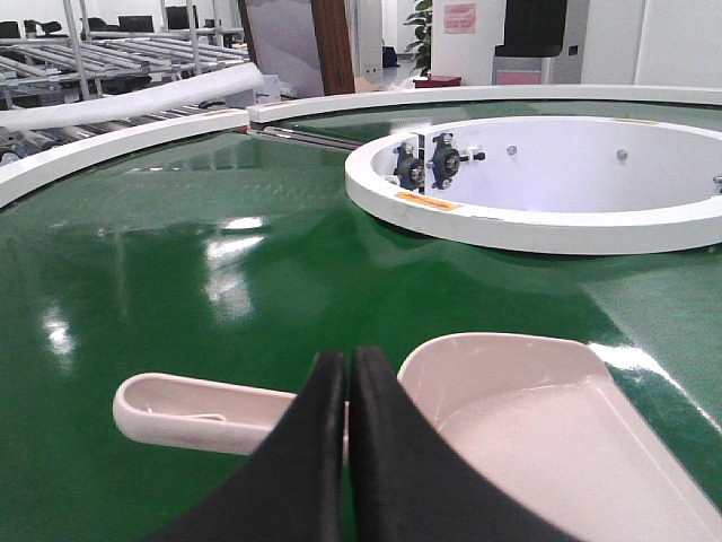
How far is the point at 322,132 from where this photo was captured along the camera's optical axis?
1.29 m

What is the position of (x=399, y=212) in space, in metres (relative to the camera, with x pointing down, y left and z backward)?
(-0.042, -0.063, -0.654)

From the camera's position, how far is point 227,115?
132.6cm

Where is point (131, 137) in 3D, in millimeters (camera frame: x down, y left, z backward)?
(-225, 434, -1129)

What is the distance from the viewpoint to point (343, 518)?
287 millimetres

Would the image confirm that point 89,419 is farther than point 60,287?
No

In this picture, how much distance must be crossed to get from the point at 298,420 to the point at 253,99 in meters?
1.86

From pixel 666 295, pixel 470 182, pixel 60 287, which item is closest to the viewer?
pixel 666 295

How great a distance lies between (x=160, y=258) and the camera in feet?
2.04

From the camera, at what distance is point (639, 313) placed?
18.22 inches

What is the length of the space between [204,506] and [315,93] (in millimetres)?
2096

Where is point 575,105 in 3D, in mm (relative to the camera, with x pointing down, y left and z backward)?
(-377, -604, -1474)

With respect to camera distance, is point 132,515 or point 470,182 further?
point 470,182

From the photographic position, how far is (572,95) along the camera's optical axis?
1.56 meters

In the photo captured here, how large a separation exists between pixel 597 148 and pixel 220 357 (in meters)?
0.89

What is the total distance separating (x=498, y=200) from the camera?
3.702 ft

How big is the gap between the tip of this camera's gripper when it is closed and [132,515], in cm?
24.0

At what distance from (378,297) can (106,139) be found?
0.80 meters

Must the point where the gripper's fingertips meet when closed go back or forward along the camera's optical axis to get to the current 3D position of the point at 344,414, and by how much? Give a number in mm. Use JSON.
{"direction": "back", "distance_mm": 24}

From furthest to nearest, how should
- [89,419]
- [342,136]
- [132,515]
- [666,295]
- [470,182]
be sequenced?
1. [342,136]
2. [470,182]
3. [666,295]
4. [89,419]
5. [132,515]

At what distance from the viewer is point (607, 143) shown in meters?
1.04

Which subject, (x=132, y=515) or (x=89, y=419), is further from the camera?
(x=89, y=419)

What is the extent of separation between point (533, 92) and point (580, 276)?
1.21 meters

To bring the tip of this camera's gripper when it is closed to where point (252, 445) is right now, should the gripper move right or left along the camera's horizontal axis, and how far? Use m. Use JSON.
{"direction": "left", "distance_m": 0.042}

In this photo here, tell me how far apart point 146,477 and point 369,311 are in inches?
8.96

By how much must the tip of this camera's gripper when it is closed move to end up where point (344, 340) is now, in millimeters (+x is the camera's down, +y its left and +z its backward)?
(44, 2, -329)

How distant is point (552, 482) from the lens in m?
0.30
